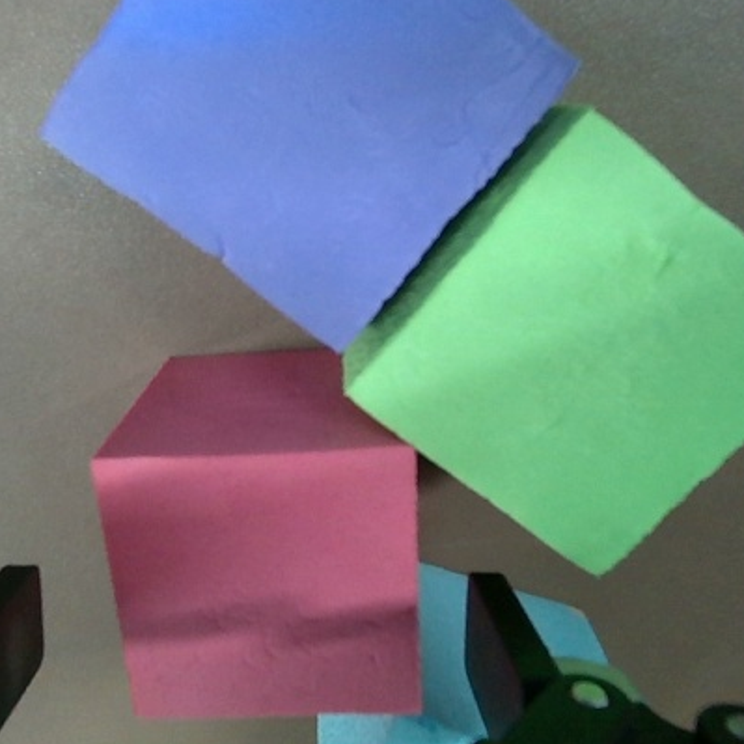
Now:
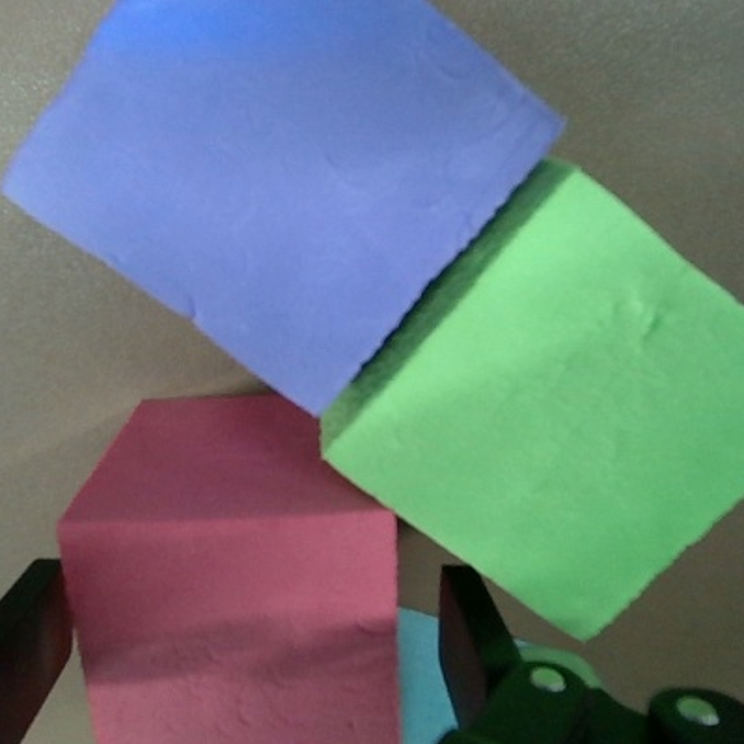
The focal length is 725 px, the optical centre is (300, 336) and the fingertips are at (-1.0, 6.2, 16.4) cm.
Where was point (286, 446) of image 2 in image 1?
[310, 393]
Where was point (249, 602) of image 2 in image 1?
[274, 537]
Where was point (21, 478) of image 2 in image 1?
[53, 433]
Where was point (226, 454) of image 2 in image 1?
[252, 400]
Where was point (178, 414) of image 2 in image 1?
[205, 368]
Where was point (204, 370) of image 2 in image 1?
[230, 328]
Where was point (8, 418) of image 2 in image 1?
[41, 375]
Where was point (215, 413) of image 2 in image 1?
[241, 366]
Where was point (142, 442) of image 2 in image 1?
[171, 392]
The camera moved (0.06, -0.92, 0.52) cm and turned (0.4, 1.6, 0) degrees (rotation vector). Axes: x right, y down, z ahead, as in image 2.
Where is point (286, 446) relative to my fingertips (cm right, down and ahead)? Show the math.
Match in image 1: (310, 393)
Lens distortion: small
Without the rotation = (310, 393) rotated by (-0.4, -1.6, 0) degrees = (290, 398)
Disparity in y = 398 - 446 = -48 px
Pixels from centre = 398 - 336 = 62 px
Depth = (focal length · move down - pixels from centre · move ahead) / disparity = (725 · (-0.92) - 62 · 0.52) / (-48) = (-667 - 32.24) / (-48) = -699.24 / (-48) = 14.6 cm
Right of the camera = (x - centre x) · depth / focal length = (286 - 300) · 14.6 / 725 = -0.3 cm
Down from the camera = (y - centre y) · depth / focal length = (446 - 336) · 14.6 / 725 = 2.2 cm
Offset = (right, down, depth) - fingertips = (-0.3, 2.2, 14.6) - (-1.0, 6.2, 16.4) = (0.7, -4.0, -1.8) cm
Between the fingers? no
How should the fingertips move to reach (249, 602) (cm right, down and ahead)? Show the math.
Match in image 1: (274, 537)
Lens distortion: small
Without the rotation = (274, 537) rotated by (-0.4, -1.6, 0) degrees = (254, 543)
Disparity in y = 543 - 602 = -59 px
Pixels from centre = 543 - 336 = 207 px
Depth = (focal length · move down - pixels from centre · move ahead) / disparity = (725 · (-0.92) - 207 · 0.52) / (-59) = (-667 - 107.64) / (-59) = -774.64 / (-59) = 13.1 cm
Right of the camera = (x - centre x) · depth / focal length = (249 - 300) · 13.1 / 725 = -0.9 cm
Down from the camera = (y - centre y) · depth / focal length = (602 - 336) · 13.1 / 725 = 4.8 cm
Offset = (right, down, depth) - fingertips = (-0.9, 4.8, 13.1) - (-1.0, 6.2, 16.4) = (0.1, -1.4, -3.3) cm
Between the fingers? maybe
